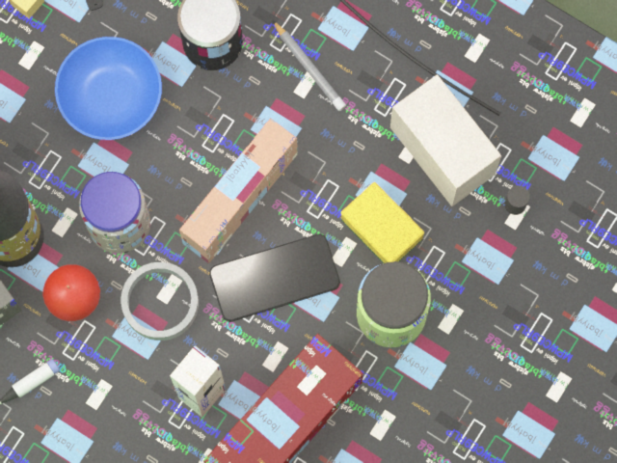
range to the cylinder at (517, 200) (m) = 2.81
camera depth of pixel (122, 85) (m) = 2.88
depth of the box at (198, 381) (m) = 2.62
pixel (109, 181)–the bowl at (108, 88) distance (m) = 0.19
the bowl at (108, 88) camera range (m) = 2.88
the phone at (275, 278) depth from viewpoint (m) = 2.83
